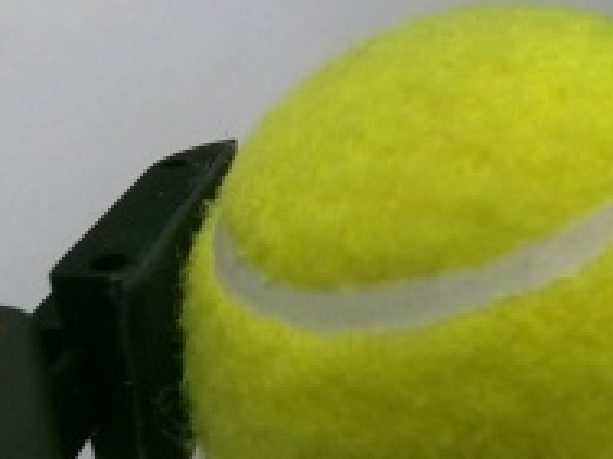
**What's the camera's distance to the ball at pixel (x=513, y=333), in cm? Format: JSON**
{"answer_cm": 5.3}

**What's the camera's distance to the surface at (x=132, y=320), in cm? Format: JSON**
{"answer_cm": 8.1}

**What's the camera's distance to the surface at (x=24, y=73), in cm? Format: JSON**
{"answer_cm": 32.7}

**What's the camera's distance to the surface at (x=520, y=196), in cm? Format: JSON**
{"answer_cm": 5.6}

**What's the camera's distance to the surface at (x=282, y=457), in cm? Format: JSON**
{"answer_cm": 6.4}

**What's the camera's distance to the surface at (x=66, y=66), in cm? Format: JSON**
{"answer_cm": 32.9}

